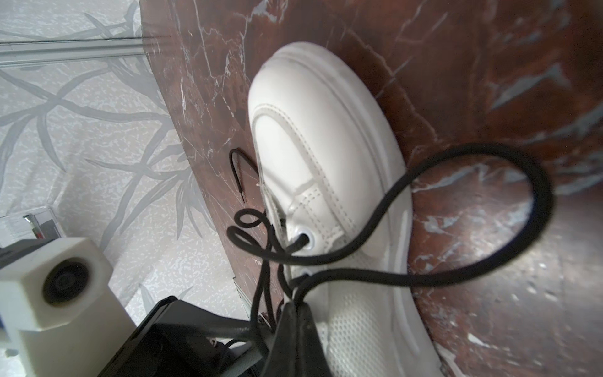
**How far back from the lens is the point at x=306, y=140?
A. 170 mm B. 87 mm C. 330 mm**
B

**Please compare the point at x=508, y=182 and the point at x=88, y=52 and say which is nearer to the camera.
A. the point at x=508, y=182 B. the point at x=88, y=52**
A

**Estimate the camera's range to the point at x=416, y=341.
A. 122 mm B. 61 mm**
A

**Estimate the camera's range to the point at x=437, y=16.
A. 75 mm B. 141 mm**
A

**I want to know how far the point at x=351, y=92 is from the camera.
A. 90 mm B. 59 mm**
A

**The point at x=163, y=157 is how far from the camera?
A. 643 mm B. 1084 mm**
A

